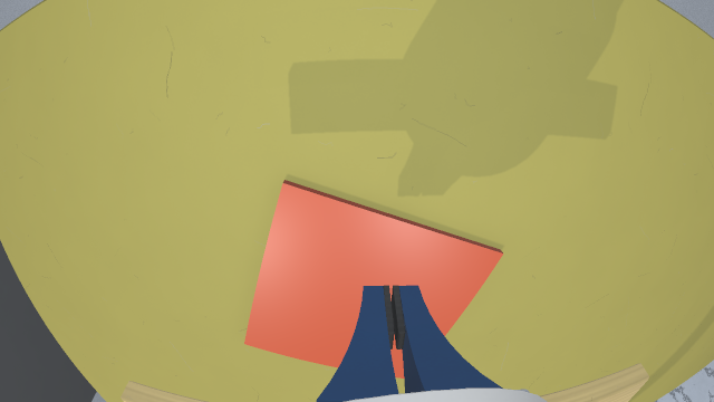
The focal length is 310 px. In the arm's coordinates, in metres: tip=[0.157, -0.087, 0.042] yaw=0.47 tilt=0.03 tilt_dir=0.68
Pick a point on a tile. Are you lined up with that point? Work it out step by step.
Tile: pixel (348, 257)
Spot straight below the gripper: (381, 242)
Error right in the picture ≈ -0.014 m
Error up in the picture ≈ -0.008 m
Picture right, in the arm's axes = (cos(yaw), sin(yaw)) = (cos(0.47), sin(0.47)) = (0.892, 0.453)
Picture up, in the arm's axes = (-sin(yaw), cos(yaw)) = (-0.453, 0.892)
Move = error right * picture right + error up * picture up = -0.014 * (0.892, 0.453) + (-0.008) * (-0.453, 0.892) = (-0.009, -0.013) m
Target = tip + move = (0.157, -0.087) + (-0.009, -0.013) = (0.148, -0.100) m
Length of the move = sqrt((-0.009)^2 + (-0.013)^2) = 0.016 m
Lined up (within 0.02 m)? 0.016 < 0.02, so yes
